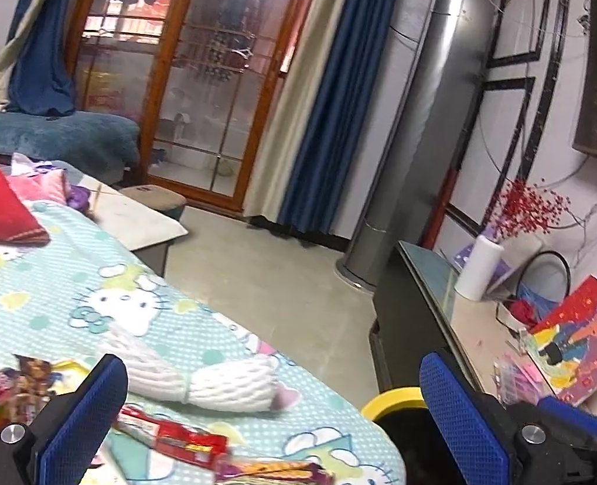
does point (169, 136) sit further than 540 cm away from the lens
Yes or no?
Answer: No.
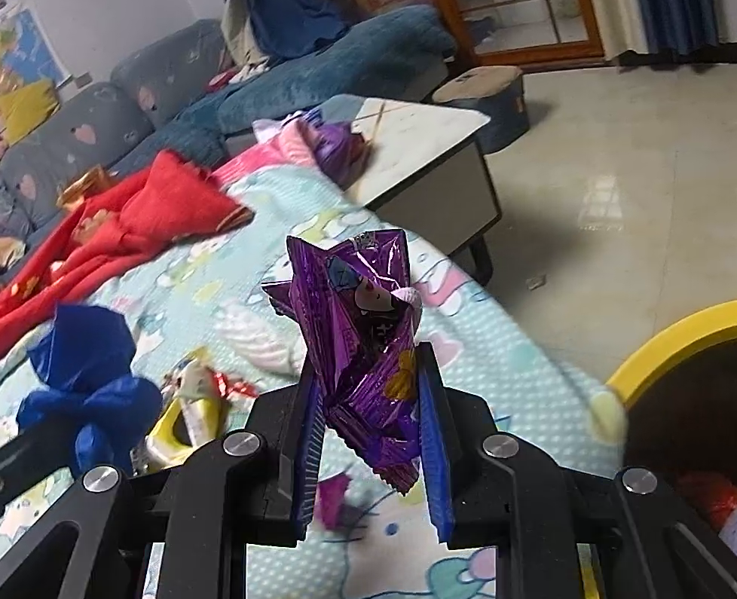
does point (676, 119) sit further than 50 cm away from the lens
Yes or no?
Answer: Yes.
